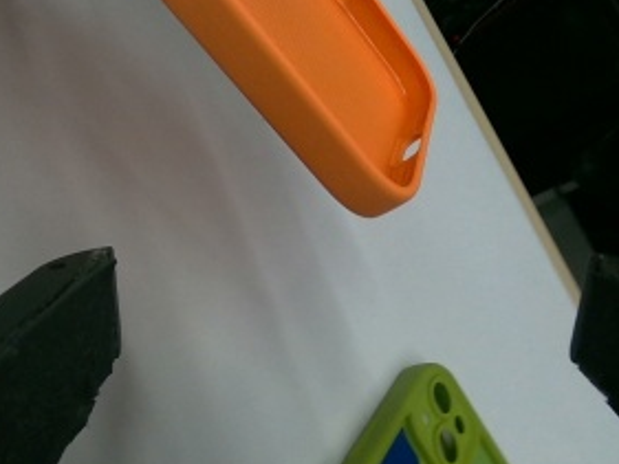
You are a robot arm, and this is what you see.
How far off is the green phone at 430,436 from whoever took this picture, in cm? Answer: 18.3cm
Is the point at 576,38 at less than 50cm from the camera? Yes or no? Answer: no
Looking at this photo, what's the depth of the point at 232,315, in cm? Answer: 16.1cm
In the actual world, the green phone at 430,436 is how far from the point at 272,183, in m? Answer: 0.117m
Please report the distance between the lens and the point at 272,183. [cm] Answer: 20.1cm
